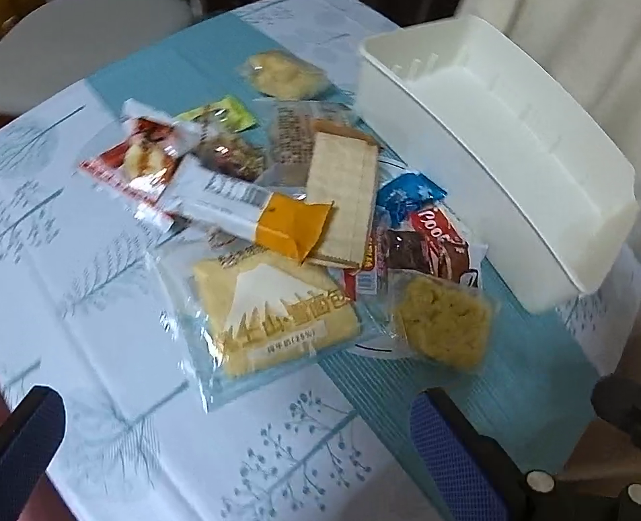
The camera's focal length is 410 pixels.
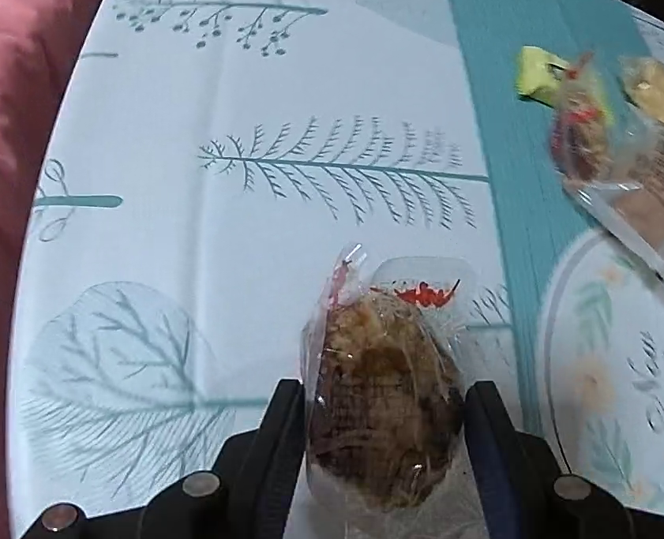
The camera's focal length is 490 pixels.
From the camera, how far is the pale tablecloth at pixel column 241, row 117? 231 mm
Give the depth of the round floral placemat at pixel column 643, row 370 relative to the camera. 232 mm
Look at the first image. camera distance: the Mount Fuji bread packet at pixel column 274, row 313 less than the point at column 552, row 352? yes
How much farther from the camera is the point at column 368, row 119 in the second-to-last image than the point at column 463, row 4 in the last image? 145 mm
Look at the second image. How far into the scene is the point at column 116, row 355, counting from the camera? 179 mm
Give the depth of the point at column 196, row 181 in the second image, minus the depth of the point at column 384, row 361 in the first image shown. -160 mm
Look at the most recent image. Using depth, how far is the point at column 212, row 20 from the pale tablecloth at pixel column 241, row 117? 76 mm
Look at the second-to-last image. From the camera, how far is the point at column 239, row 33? 547 mm
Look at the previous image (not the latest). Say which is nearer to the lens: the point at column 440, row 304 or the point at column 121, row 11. the point at column 440, row 304
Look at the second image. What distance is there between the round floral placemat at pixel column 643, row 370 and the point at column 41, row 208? 323 mm
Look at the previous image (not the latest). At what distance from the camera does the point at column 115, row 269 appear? 364 mm
